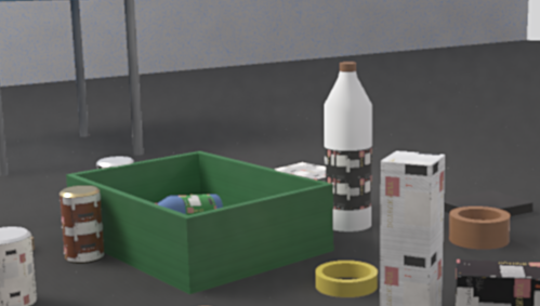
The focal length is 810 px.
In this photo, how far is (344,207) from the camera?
4.957ft

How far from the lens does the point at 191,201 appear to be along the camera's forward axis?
1.48 metres

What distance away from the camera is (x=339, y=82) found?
149.5cm

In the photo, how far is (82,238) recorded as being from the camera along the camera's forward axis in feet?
4.47

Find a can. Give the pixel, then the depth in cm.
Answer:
[81, 224], 135.9 cm

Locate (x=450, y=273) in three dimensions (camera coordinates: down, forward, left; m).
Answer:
(0.191, 1.287, -0.288)

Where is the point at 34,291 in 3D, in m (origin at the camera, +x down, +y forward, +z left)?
(0.204, 1.197, 0.348)

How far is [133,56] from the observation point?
2.21 metres

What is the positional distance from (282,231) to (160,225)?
20.3 centimetres

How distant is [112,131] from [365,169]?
1347 mm

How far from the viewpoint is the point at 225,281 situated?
1.27 m

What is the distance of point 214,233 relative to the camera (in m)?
1.24

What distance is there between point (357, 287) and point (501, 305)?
0.21m

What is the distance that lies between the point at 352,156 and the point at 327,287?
1.146 ft

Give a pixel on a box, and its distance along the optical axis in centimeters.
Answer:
[490, 201], 162.1 centimeters

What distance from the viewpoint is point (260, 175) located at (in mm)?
1525
